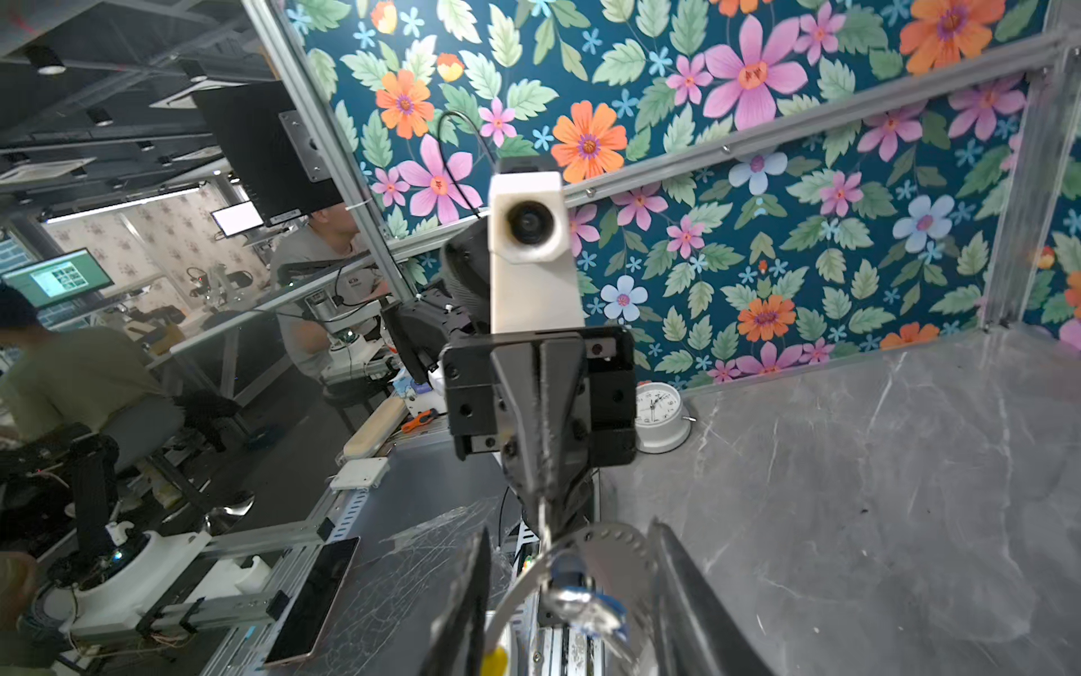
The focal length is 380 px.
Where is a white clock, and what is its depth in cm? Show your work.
Position in the image: (662, 421)
Edge pixels: (664, 383), (664, 452)
Size in pixels = 452 - 383 = 69 px
Actual size ≈ 11.2 cm
Distance = focal length * actual size / size in pixels = 380 * 11.2 / 69 = 61.7 cm
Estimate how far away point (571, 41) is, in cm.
54.5
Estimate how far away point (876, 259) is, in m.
0.663
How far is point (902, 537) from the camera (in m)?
0.427
